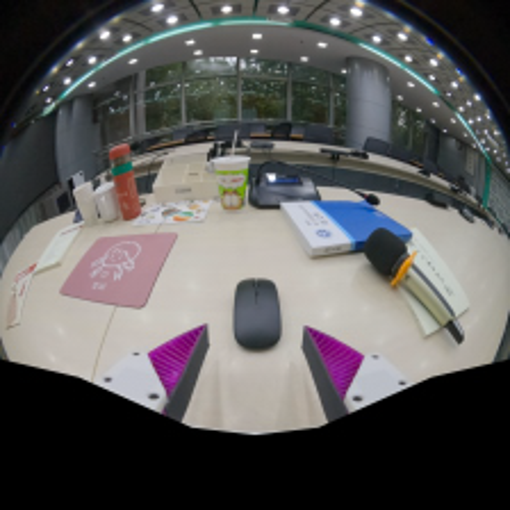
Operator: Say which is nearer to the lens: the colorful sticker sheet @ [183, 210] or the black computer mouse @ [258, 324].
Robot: The black computer mouse
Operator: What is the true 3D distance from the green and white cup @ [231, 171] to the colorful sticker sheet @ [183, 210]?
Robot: Roughly 18.2 cm
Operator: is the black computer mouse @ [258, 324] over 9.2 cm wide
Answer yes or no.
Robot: No
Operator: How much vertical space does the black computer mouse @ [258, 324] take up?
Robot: Roughly 2.3 cm
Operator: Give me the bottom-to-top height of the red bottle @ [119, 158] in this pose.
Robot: Roughly 20.3 cm
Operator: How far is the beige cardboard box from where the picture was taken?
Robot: Roughly 56.6 cm
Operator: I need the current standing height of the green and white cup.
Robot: Roughly 13.1 cm
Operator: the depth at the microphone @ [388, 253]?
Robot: Roughly 26.9 cm
